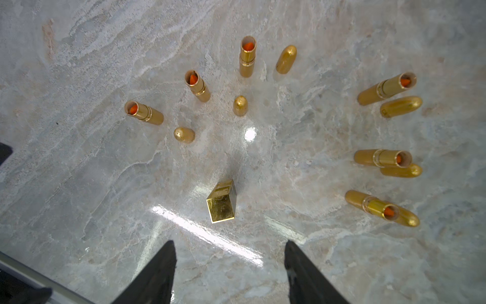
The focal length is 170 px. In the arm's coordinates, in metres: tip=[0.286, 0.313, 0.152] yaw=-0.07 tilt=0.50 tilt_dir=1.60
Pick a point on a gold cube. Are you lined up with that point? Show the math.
Gold cube: at (221, 198)
Going straight down, the gripper lands at: (237, 211)
Error right in the image ~ -0.015 m
Error up in the image ~ 0.012 m
Image right, in the arm's axes = (cos(yaw), sin(yaw)) = (cos(-0.07), sin(-0.07)) = (0.998, -0.070)
Image up, in the arm's axes = (-sin(yaw), cos(yaw)) = (0.070, 0.998)
Move = error right * image right + error up * image up = -0.015 * (0.998, -0.070) + 0.012 * (0.070, 0.998) = (-0.014, 0.013) m
Target = tip + move = (0.286, 0.313) + (-0.014, 0.013) = (0.272, 0.326) m
Length of the move = sqrt((-0.014)**2 + 0.013**2) = 0.019 m
Lined up (within 0.02 m)? 0.019 < 0.02, so yes
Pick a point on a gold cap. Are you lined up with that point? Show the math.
Gold cap: at (289, 53)
Going straight down, the gripper lands at: (237, 211)
Error right in the image ~ 0.058 m
Error up in the image ~ 0.160 m
Image right, in the arm's axes = (cos(yaw), sin(yaw)) = (cos(-0.07), sin(-0.07)) = (0.998, -0.070)
Image up, in the arm's axes = (-sin(yaw), cos(yaw)) = (0.070, 0.998)
Move = error right * image right + error up * image up = 0.058 * (0.998, -0.070) + 0.160 * (0.070, 0.998) = (0.069, 0.156) m
Target = tip + move = (0.286, 0.313) + (0.069, 0.156) = (0.355, 0.469) m
Length of the move = sqrt(0.069**2 + 0.156**2) = 0.171 m
Lined up (within 0.02 m)? 0.171 >= 0.02, so no
